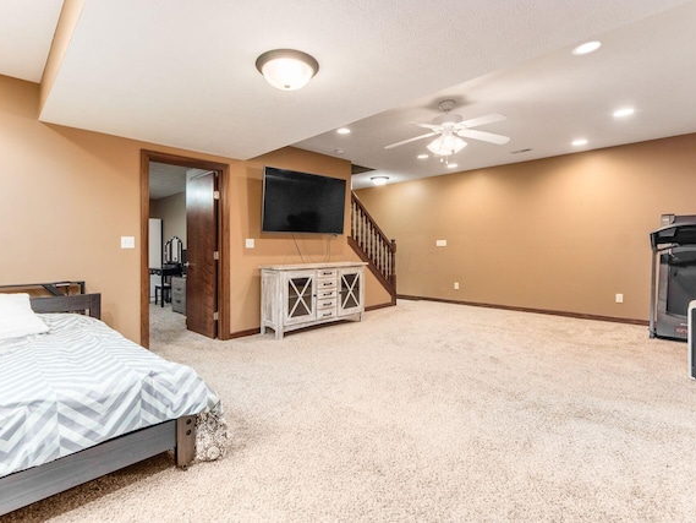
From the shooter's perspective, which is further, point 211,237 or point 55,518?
point 211,237

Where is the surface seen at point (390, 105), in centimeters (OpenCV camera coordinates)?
(33, -119, 273)

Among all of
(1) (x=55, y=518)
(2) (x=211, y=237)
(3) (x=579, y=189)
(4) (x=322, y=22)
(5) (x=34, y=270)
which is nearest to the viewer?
(1) (x=55, y=518)

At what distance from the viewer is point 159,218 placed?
8.68 m

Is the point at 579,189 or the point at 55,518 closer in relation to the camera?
the point at 55,518

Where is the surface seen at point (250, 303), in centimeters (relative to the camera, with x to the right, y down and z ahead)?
(-123, 53, 454)

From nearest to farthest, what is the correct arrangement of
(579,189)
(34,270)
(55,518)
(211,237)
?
(55,518)
(34,270)
(211,237)
(579,189)

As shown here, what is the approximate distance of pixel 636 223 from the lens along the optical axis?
481 cm

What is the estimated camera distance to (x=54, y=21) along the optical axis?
7.70 ft

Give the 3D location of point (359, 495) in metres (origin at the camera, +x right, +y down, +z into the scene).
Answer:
(0.05, 1.02, 1.56)

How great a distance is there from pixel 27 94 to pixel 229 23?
7.91 ft

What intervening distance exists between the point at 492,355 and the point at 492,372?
54 centimetres

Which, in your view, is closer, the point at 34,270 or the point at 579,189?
the point at 34,270

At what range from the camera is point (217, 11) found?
173 centimetres

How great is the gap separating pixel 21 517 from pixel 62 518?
17cm

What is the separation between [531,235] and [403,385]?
4216 millimetres

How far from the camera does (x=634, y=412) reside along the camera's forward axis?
2.30 metres

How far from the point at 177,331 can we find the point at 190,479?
3454 mm

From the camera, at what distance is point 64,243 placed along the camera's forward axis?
3.27 metres

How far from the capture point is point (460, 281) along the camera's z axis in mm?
6700

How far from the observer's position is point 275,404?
8.14ft

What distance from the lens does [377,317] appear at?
5.52 m

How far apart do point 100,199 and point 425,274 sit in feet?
18.2
